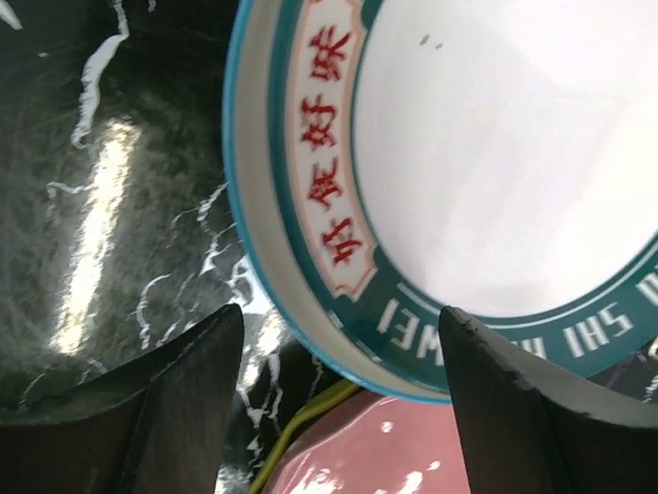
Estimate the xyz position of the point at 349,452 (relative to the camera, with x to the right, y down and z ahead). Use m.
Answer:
(0.011, 0.105, 0.237)

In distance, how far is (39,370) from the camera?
0.744 ft

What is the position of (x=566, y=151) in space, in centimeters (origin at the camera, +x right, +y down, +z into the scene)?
(8.9, -3.6, 17.2)

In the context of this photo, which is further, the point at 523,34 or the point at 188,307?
the point at 188,307

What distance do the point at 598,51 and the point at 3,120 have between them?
0.23 metres

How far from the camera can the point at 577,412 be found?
2.54 inches

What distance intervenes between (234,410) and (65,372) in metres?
0.08

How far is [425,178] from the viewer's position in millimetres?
159

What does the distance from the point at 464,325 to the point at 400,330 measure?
0.123 feet

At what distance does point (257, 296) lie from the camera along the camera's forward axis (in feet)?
0.78

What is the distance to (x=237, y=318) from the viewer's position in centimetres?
13.8

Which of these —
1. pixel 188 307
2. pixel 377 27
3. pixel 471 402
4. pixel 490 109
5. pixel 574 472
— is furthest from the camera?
pixel 188 307

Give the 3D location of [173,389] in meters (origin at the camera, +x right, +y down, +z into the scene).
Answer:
(-0.029, 0.026, 0.088)

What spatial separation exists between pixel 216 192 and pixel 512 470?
0.17 m

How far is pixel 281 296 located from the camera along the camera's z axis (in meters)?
0.14

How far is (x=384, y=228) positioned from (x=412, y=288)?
2.4 centimetres

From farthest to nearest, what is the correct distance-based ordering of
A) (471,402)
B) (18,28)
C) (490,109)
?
(18,28)
(490,109)
(471,402)

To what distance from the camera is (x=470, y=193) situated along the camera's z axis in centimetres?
16.7

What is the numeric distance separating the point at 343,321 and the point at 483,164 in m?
0.07

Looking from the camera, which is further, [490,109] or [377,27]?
[490,109]

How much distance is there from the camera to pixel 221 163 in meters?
0.22

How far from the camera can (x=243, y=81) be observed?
120mm

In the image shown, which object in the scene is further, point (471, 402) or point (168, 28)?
point (168, 28)
